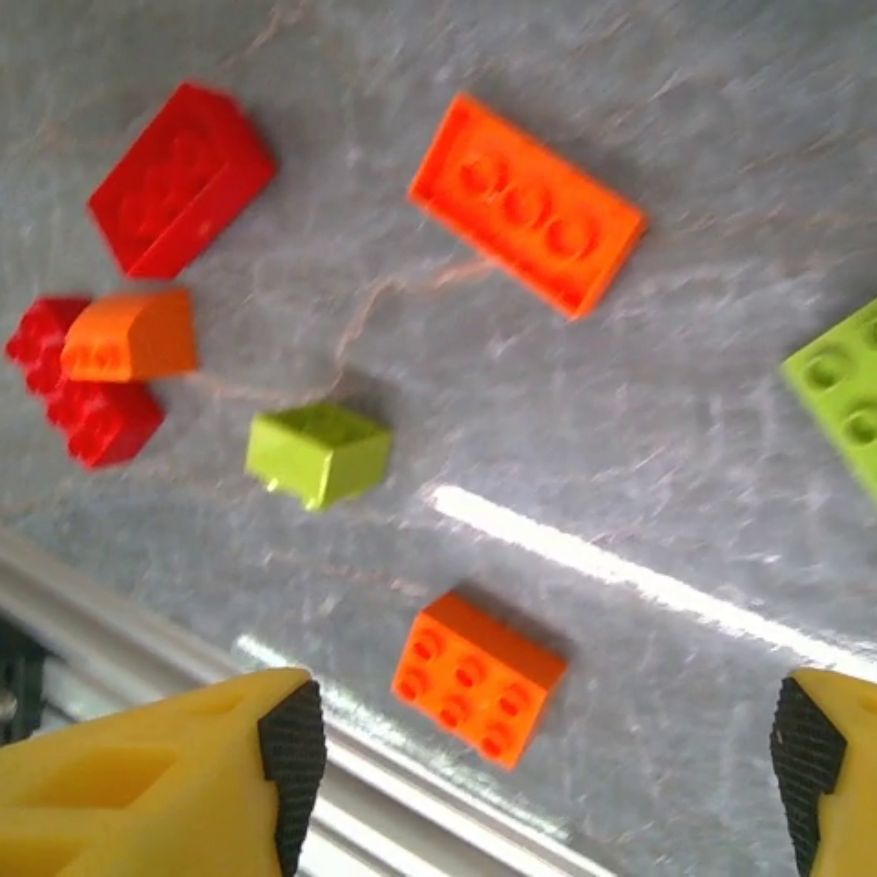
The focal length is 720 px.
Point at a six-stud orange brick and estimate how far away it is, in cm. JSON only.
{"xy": [470, 675], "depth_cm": 21.9}
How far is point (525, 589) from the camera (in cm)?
23.0
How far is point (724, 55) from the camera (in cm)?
17.9
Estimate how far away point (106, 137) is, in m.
0.270
